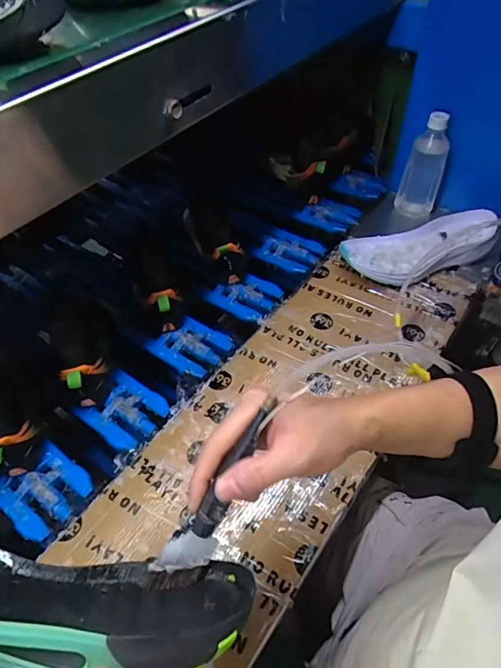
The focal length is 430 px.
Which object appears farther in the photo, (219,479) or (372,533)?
(372,533)

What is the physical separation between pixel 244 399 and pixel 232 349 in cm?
37.4

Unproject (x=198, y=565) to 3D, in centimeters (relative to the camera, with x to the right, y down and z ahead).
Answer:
(-3.7, 16.7, 31.1)

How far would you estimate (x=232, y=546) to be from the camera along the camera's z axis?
1.514ft

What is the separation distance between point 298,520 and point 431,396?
0.225 meters

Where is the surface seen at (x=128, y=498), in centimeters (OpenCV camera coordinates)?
(-14.2, 19.0, 50.0)

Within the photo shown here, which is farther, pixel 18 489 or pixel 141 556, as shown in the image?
pixel 18 489

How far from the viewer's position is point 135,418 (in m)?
0.600

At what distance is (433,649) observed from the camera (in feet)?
0.859

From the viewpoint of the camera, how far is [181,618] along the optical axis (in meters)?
0.284

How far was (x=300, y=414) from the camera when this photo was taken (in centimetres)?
31.2

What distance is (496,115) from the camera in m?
0.747

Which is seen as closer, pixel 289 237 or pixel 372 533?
pixel 372 533

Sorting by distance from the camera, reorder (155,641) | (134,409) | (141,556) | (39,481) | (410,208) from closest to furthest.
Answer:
(155,641) → (141,556) → (39,481) → (134,409) → (410,208)

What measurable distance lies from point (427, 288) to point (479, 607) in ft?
1.723

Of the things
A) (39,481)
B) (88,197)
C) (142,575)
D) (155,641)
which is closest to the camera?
(155,641)

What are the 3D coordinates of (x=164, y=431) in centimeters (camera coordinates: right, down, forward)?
(-11.0, 12.4, 55.2)

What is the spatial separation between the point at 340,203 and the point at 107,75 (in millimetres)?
680

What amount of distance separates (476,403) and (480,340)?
1.607 ft

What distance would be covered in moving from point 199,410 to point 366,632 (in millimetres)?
303

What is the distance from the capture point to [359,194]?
0.980m

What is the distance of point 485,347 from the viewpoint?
0.778m

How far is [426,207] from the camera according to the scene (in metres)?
0.864
